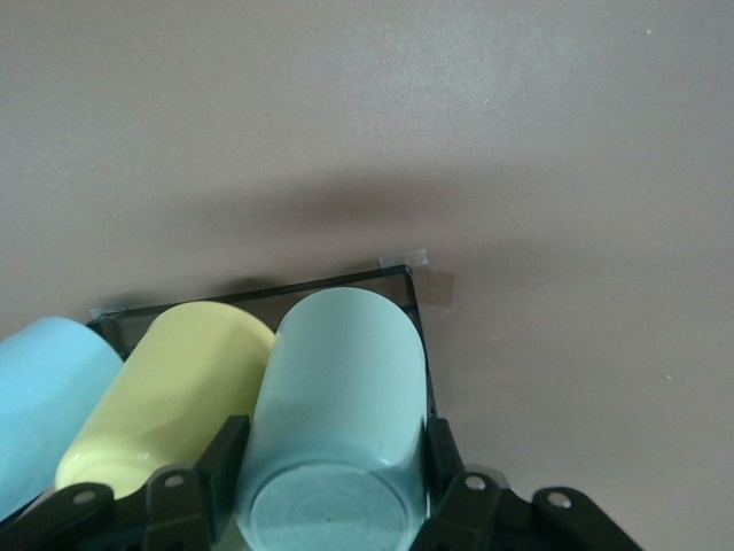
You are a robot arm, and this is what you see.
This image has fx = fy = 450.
The camera sees point (586, 229) at a depth of 26.9 cm.
The range from the camera to point (54, 181) is 28.2 cm.
The estimated depth of point (446, 440) from the camera is 13.7 cm.
From the camera's viewpoint, the closer of point (84, 309) and point (229, 102) is point (229, 102).
In camera coordinates, point (696, 299) has a depth of 27.9 cm.
Relative to the camera, point (118, 109) sits at a depth of 26.6 cm.
